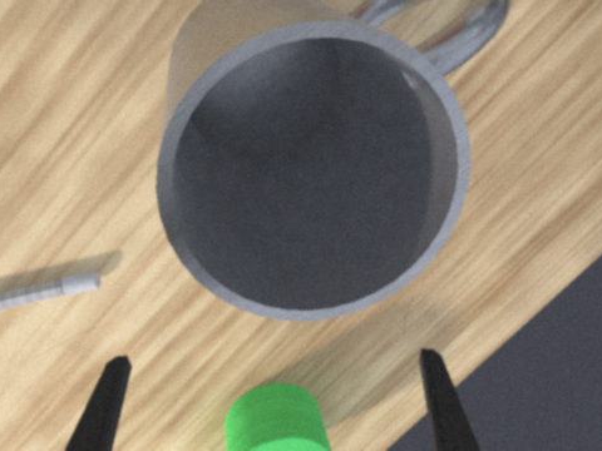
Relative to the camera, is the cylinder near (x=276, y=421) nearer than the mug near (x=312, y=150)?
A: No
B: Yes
A
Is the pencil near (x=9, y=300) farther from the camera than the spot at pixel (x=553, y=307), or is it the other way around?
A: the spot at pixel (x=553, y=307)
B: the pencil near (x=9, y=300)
A
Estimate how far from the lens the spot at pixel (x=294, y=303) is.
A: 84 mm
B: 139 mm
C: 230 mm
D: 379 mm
B
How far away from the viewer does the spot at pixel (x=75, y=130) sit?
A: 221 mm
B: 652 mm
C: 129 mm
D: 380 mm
A
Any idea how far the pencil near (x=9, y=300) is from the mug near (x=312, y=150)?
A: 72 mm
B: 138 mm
B
